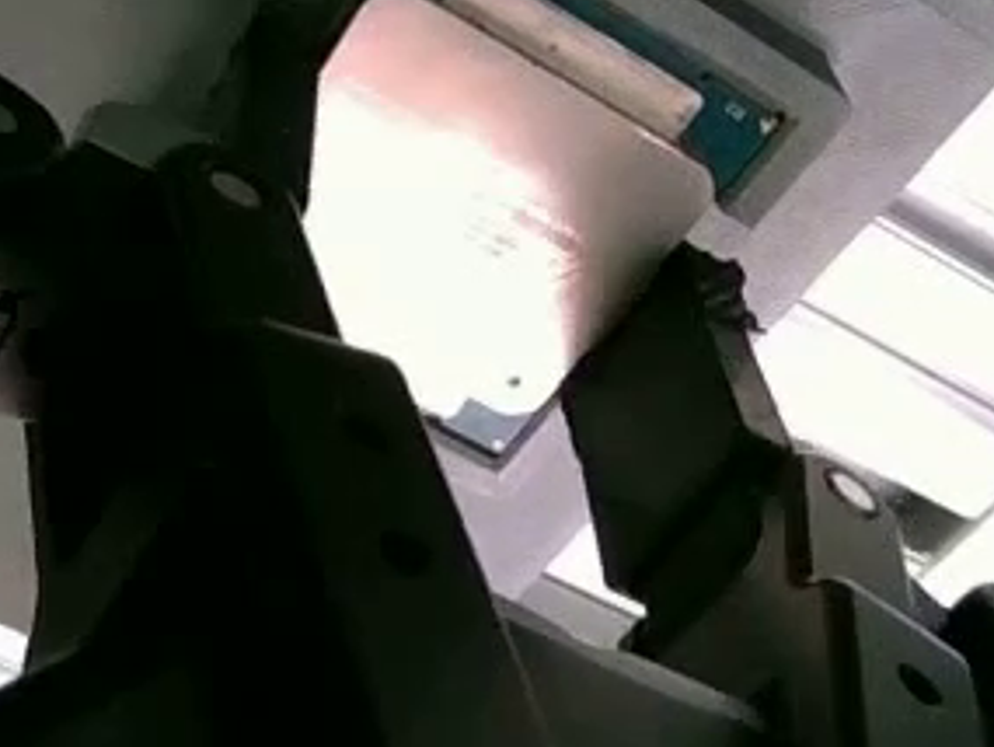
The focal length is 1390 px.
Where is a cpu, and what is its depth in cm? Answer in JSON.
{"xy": [493, 204], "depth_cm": 14.5}
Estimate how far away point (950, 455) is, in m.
0.189
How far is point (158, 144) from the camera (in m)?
0.122
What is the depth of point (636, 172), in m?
0.145
